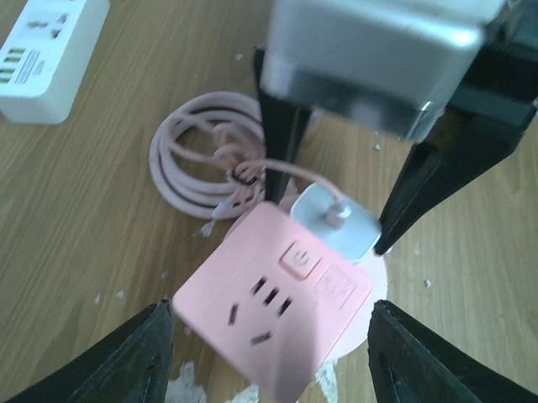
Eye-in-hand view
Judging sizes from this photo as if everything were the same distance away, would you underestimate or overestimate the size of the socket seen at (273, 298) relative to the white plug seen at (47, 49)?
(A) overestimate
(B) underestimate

(A)

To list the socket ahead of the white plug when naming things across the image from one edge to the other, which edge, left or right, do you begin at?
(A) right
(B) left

(A)

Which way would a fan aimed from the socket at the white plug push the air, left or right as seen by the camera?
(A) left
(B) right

(A)

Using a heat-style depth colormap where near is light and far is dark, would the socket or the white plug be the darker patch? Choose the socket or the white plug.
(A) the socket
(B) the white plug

(B)

